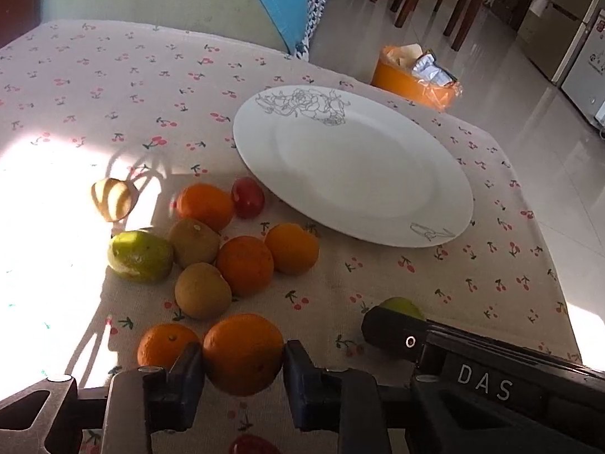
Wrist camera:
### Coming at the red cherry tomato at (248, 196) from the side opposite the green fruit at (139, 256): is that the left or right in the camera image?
Right.

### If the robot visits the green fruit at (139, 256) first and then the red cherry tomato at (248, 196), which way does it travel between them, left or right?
Right.

